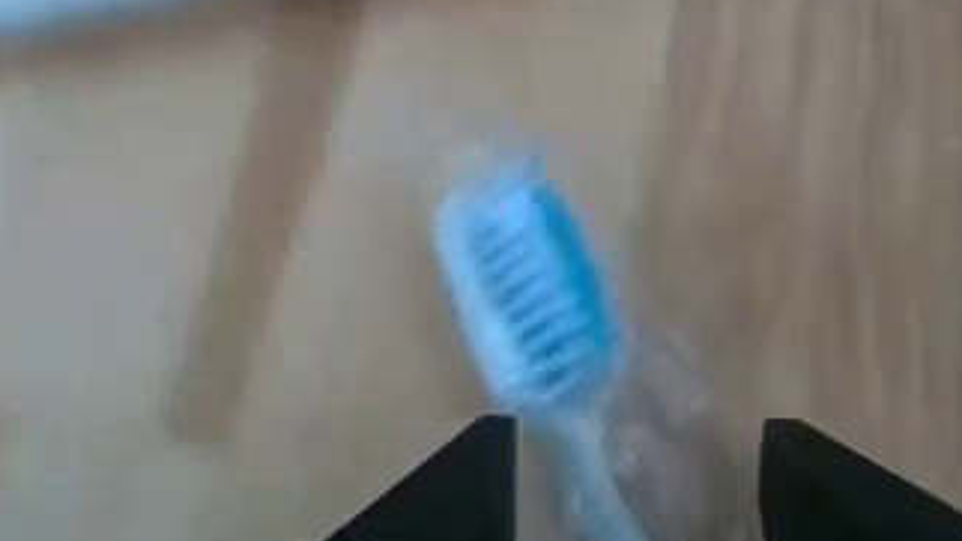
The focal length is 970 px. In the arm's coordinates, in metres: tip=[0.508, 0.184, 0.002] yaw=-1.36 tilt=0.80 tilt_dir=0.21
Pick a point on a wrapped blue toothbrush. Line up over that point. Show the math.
Wrapped blue toothbrush: pixel (545, 318)
Going straight down, the gripper lands at: (632, 473)
Error right in the picture ≈ -0.010 m
Error up in the picture ≈ 0.016 m
Picture right, in the arm's axes = (cos(yaw), sin(yaw)) = (cos(-1.36), sin(-1.36)) = (0.209, -0.978)
Picture up, in the arm's axes = (-sin(yaw), cos(yaw)) = (0.978, 0.209)
Move = error right × picture right + error up × picture up = -0.010 × (0.209, -0.978) + 0.016 × (0.978, 0.209) = (0.014, 0.013) m
Goal = tip + move = (0.508, 0.184) + (0.014, 0.013) = (0.522, 0.197) m
Length of the move = √(0.014² + 0.013²) = 0.019 m
Lined up before moving (within 0.02 m)? 0.019 < 0.02, so yes
